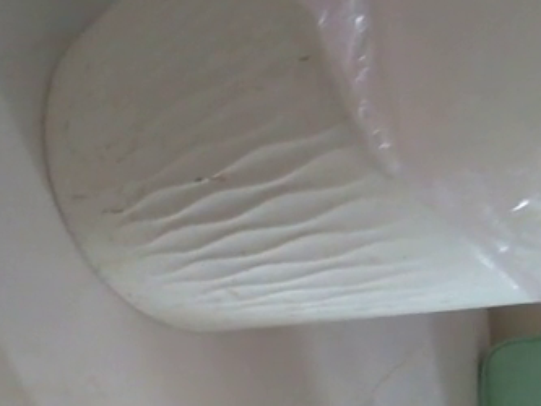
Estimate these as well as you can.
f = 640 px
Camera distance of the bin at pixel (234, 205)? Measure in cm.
27.3 cm

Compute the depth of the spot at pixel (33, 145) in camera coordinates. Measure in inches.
13.9 in

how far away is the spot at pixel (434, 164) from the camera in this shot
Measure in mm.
197 mm

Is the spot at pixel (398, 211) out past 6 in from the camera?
yes

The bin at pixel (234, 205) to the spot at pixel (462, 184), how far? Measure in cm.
10.8 cm

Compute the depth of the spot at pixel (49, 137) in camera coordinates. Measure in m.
0.354 m

